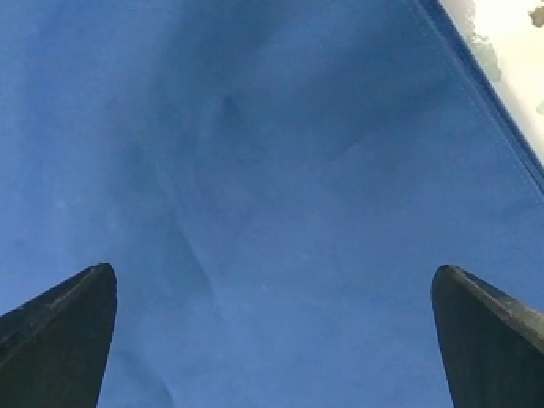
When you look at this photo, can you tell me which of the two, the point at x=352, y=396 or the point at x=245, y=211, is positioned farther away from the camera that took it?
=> The point at x=352, y=396.
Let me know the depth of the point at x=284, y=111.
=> 19.6 centimeters.
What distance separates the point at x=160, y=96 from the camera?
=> 19.7 centimeters.
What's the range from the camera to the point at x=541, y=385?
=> 8.7 centimeters.
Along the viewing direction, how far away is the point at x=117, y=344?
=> 25.4 centimeters.
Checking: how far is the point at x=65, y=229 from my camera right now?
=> 22.8 centimeters.
